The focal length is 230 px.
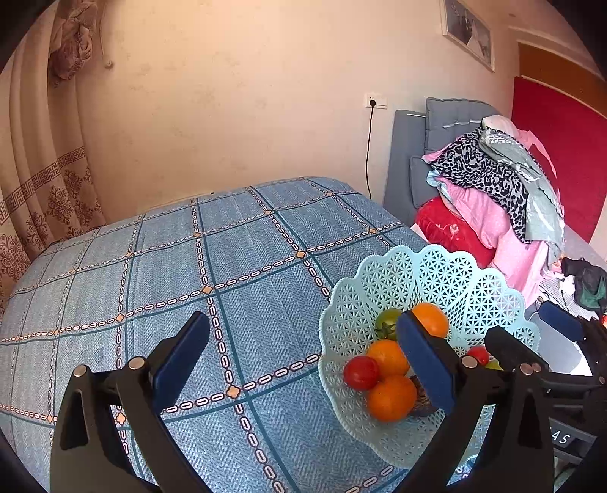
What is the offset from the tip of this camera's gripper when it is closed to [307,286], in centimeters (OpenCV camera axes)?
(0.8, 0.9, 13.6)

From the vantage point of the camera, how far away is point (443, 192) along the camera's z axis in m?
1.139

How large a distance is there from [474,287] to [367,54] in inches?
52.88

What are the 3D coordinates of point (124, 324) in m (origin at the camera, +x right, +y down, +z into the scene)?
(-0.210, 0.090, 0.208)

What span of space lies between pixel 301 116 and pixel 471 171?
3.231ft

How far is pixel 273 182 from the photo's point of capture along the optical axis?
0.511 m

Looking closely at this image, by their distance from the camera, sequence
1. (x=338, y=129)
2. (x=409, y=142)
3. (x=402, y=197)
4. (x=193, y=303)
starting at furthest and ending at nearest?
(x=402, y=197) → (x=409, y=142) → (x=338, y=129) → (x=193, y=303)

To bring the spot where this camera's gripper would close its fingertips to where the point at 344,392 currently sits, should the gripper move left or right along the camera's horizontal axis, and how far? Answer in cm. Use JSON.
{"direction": "right", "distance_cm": 3.1}

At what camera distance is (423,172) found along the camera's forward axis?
47.45 inches

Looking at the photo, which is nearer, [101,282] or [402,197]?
[101,282]

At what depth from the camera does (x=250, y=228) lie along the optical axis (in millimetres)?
361

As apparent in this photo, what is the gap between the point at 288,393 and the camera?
17.1 centimetres

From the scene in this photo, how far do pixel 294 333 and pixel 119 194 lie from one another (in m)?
1.108

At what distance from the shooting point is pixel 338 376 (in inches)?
5.80

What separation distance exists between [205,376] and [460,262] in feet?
0.928

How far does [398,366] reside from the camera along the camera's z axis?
15.7 cm

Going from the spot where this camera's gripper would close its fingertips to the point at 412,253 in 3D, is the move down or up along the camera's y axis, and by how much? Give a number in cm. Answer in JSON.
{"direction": "up", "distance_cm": 3.0}

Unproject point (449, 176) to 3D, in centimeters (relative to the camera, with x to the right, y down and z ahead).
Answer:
(84.5, -41.3, 108.7)

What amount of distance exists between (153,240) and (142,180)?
2.545 ft

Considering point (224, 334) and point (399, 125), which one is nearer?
point (224, 334)

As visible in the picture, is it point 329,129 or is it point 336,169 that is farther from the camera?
point 336,169

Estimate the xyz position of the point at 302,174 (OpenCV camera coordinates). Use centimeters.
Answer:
(1.0, -40.1, 121.5)

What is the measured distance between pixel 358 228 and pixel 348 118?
3.428 ft

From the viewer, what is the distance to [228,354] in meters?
0.200

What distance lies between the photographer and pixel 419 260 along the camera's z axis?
228 mm

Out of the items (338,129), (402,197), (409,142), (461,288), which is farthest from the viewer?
(402,197)

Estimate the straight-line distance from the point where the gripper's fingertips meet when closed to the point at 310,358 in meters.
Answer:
0.095
